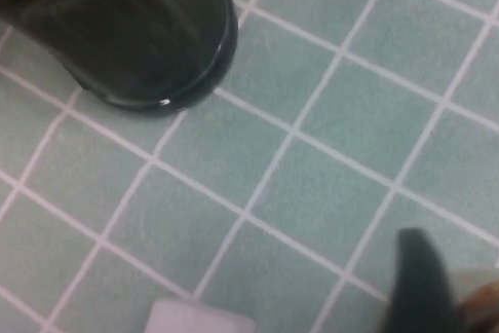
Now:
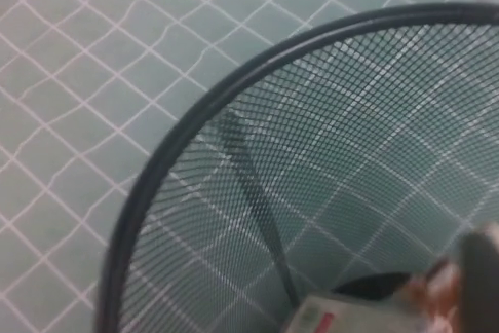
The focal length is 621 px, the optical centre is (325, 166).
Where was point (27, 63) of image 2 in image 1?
out of view
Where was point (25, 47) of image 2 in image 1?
out of view
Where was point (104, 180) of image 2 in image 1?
out of view
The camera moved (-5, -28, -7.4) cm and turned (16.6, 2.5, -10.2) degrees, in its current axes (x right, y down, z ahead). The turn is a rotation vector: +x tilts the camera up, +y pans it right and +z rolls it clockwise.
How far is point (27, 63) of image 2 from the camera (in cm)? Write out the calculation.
Match in image 1: out of view, so can't triangulate
Depth ≈ 59.5 cm
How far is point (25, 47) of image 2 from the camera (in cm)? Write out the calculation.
Match in image 1: out of view, so can't triangulate
Depth ≈ 60.5 cm
